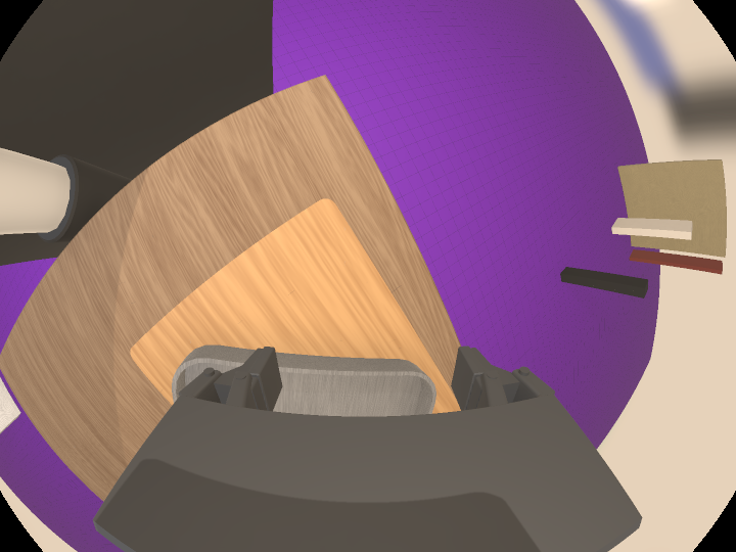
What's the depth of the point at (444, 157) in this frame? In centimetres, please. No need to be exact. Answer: 95cm
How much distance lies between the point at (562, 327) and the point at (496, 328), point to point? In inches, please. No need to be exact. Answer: 26in
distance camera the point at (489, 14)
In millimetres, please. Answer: 931mm
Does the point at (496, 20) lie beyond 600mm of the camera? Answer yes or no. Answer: Yes
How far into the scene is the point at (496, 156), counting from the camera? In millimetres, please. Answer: 1030mm
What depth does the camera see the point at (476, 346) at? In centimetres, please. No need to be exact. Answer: 112cm
